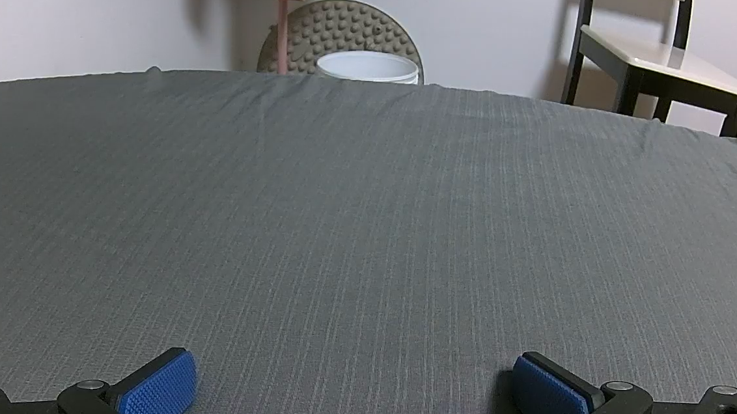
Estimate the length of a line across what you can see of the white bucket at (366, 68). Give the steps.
Physical size ≈ 24.5 cm
Edges: (316, 62), (419, 70)
Size in the image = sqrt((419 - 316)^2 + (70 - 62)^2) = 103 px
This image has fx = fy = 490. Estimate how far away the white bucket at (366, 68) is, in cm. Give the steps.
Depth = focal length * physical size / size in the image = 490 * 24.5 / 103 = 116.6 cm
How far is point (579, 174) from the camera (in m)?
0.26
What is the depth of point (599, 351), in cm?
15.5
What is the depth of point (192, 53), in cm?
111.1
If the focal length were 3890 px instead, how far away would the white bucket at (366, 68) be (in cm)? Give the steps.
Depth = focal length * physical size / size in the image = 3890 * 24.5 / 103 = 925.3 cm
